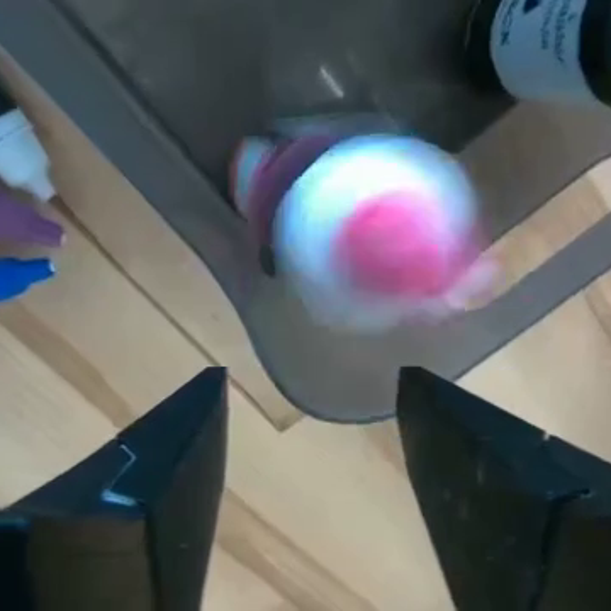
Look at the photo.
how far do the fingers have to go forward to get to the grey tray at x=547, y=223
It's 101mm.
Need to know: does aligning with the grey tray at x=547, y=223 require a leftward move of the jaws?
No
